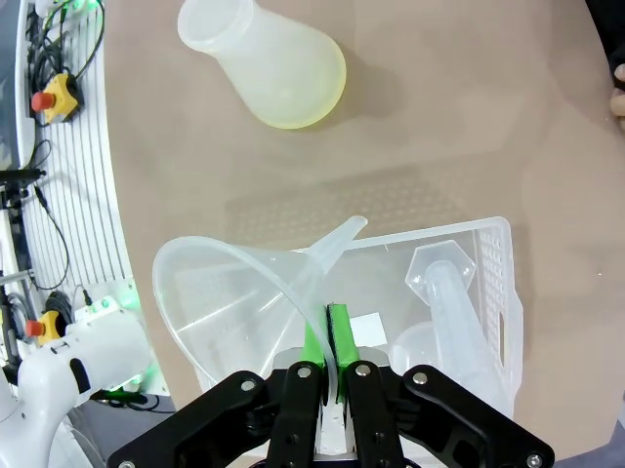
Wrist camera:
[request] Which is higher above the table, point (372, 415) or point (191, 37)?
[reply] point (372, 415)
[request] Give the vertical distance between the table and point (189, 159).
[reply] 0 millimeters
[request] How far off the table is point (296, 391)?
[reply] 253 millimeters
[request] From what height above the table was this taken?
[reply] 332 millimeters
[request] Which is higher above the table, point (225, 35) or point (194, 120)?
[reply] point (225, 35)
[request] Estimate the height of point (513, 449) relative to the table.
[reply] 264 millimeters
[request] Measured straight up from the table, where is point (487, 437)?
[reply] 260 millimeters
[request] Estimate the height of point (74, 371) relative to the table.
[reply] 50 millimeters
